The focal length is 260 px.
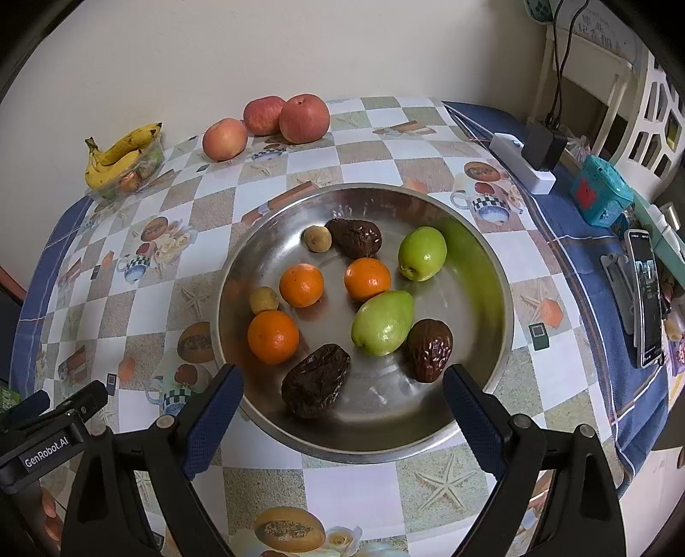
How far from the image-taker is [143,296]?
0.772ft

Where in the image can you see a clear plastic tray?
[148,165]

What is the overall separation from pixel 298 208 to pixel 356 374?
0.504 ft

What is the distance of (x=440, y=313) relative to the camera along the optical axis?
0.200 metres

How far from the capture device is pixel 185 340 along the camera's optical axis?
20.7 cm

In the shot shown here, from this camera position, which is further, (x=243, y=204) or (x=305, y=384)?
(x=243, y=204)

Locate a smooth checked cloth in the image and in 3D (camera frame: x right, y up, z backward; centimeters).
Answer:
[343,480], at (0.1, -12.7, -14.8)

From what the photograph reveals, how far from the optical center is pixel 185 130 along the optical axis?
38.9 cm

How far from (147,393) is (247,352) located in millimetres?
119

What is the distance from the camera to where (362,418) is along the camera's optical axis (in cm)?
16.8

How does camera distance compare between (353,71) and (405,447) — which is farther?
(353,71)

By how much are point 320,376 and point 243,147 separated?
354mm

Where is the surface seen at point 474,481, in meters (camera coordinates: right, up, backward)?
(0.095, -0.133, -0.134)

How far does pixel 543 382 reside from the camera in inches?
6.37

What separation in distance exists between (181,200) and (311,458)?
0.343 meters

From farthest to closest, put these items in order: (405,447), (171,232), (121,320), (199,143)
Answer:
(199,143), (171,232), (121,320), (405,447)

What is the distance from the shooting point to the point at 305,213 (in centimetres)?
23.6

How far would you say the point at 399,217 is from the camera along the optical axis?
9.27 inches

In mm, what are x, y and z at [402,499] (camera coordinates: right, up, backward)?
(42, -140, -136)
